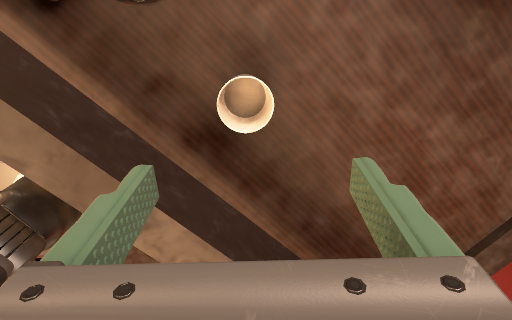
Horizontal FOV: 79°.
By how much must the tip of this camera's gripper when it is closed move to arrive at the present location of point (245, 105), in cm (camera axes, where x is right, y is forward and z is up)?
(-1.5, 33.8, 9.7)

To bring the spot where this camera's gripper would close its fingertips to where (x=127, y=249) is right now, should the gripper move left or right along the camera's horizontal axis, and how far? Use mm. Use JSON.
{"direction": "left", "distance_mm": 51}

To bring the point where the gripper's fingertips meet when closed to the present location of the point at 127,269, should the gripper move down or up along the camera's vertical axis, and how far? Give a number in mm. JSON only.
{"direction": "down", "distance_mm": 17}

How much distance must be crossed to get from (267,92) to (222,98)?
69 millimetres

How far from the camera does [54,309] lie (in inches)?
2.57

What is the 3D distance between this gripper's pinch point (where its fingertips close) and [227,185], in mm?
402

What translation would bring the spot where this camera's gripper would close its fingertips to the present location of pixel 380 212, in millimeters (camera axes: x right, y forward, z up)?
(50, -42, -11)

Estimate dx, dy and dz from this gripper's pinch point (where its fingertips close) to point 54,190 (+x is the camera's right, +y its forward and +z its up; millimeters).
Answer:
(-220, 181, -24)

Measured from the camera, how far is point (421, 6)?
46.9 cm

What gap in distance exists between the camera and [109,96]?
496 millimetres

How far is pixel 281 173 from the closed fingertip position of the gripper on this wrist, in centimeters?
39.7

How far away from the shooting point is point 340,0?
461 mm

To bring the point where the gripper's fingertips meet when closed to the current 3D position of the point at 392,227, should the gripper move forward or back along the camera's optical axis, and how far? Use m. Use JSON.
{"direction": "back", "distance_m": 0.053}

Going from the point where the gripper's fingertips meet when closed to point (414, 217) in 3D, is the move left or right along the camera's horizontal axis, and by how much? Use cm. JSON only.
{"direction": "right", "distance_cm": 5.7}

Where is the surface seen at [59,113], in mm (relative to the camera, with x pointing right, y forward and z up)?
(-226, 359, 54)

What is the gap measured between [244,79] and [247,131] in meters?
0.092

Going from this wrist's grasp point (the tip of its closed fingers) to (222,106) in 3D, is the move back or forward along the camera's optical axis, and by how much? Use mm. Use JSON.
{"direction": "forward", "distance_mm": 306}

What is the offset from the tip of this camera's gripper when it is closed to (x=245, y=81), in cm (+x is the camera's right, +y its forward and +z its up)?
(-1.5, 32.5, 13.2)

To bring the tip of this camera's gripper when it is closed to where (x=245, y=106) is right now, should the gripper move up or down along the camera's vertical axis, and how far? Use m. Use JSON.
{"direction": "up", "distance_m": 0.095}
